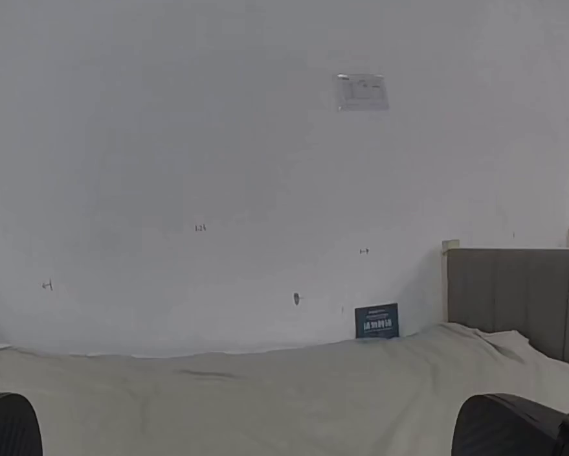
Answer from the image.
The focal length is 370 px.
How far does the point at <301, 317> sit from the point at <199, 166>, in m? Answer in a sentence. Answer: In the real scene, the point at <199, 166> and the point at <301, 317> are separated by 0.680 meters, point to point.
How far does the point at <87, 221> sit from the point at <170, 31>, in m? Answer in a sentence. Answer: In the real scene, the point at <170, 31> and the point at <87, 221> are separated by 0.861 meters, point to point.
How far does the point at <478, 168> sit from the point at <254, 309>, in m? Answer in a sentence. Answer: In the real scene, the point at <254, 309> and the point at <478, 168> are separated by 1.115 meters, point to point.
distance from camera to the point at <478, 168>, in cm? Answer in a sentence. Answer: Relative to the camera, the point at <478, 168> sits at a depth of 146.3 centimeters.
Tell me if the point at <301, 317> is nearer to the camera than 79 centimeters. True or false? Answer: false
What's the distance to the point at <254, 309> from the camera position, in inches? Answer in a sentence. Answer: The range from the camera to the point at <254, 309> is 52.3 inches.
